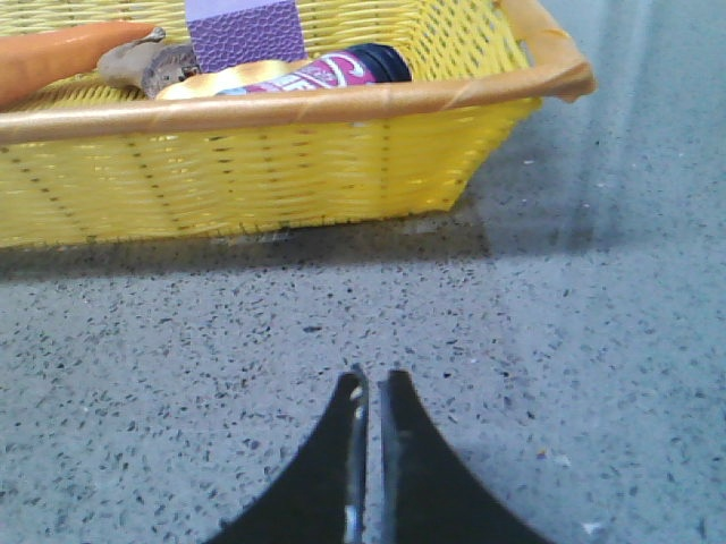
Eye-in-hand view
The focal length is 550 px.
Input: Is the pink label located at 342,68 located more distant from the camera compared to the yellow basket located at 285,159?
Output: Yep.
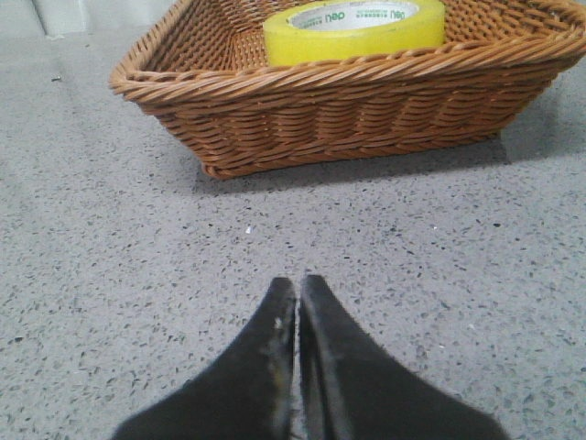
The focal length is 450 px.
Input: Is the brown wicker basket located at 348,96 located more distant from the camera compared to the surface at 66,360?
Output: Yep.
